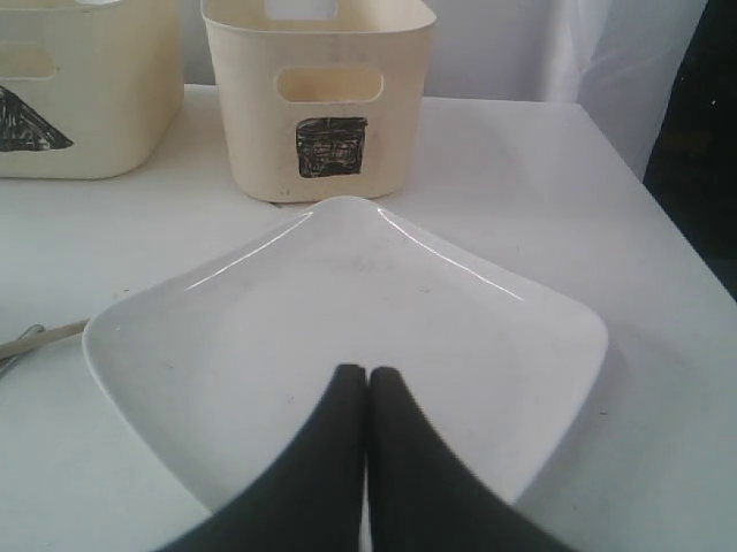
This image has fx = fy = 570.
- the white plate at 344,289 lateral displacement: Left: 0.5 inches
